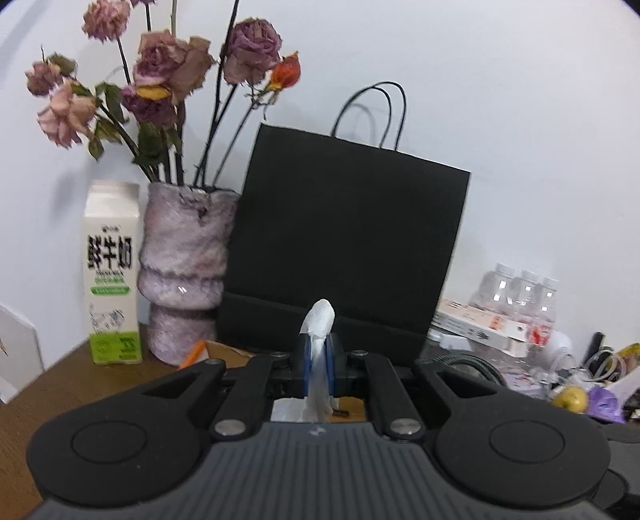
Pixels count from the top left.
I'd like the distance from the camera to the crumpled white tissue seen at x=319, y=344. It's roughly 5.1 inches from the lens.
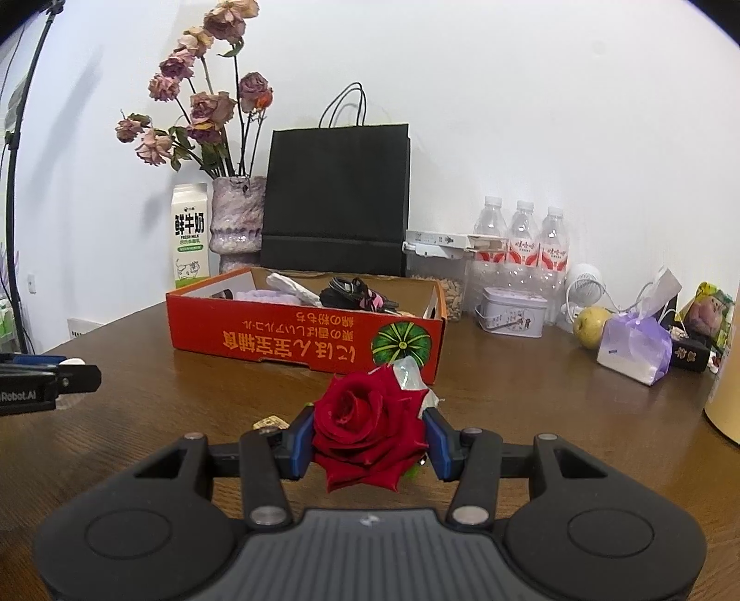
I'd like the distance from the camera to the pear seen at x=590, y=320. It's roughly 17.9 inches from the lens.
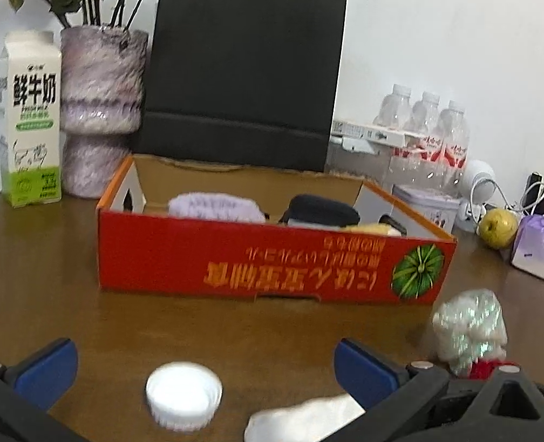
I'd like the distance from the camera to the lilac headband seen at x=215, y=207. It's roughly 14.8 inches from the lens.
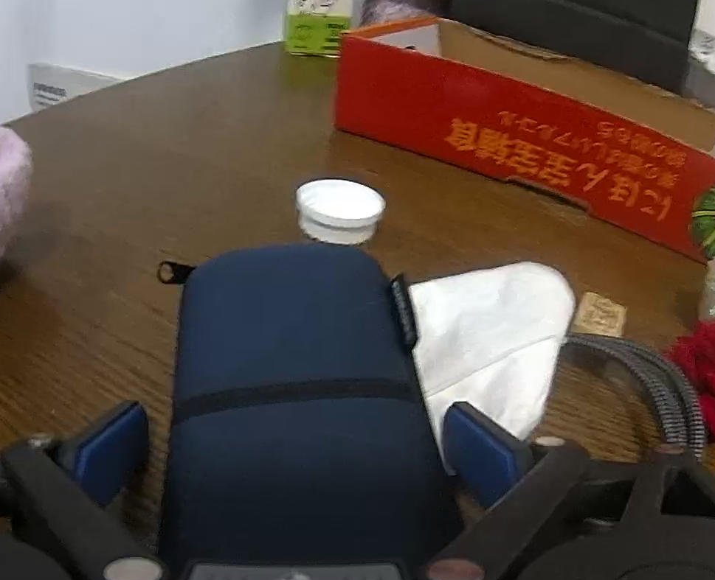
I'd like the distance from the camera to pixel x=656, y=8. It's roughly 16.9 inches from the lens.
